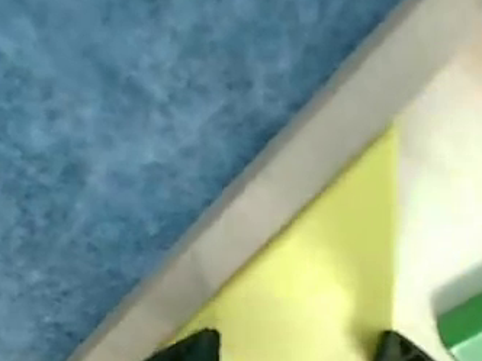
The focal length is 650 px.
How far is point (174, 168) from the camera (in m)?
0.11
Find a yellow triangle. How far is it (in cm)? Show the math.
Location: (301, 315)
Opposite edges: (198, 315), (391, 322)
Size in the image = √((391 − 198)² + (322 − 315)²) = 193 px
Actual size ≈ 3.8 cm
Depth = focal length × actual size ÷ size in the image = 650 × 3.8 ÷ 193 = 12.8 cm
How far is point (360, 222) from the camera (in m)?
0.12
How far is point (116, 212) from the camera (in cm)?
11.8
